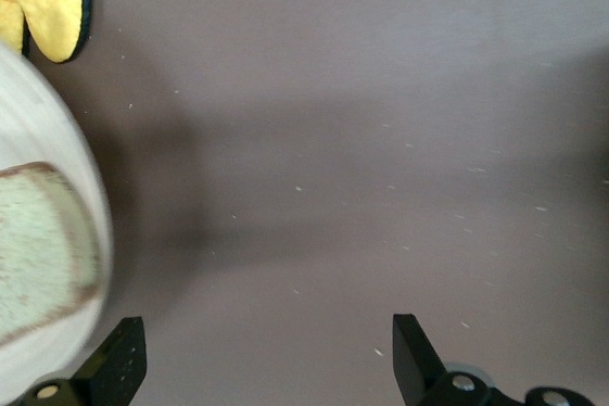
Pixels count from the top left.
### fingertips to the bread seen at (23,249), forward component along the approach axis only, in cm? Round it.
12 centimetres

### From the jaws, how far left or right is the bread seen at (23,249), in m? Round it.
0.17 metres to the left

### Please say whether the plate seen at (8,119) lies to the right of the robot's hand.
No

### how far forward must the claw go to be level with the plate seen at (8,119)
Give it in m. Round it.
0.16 metres

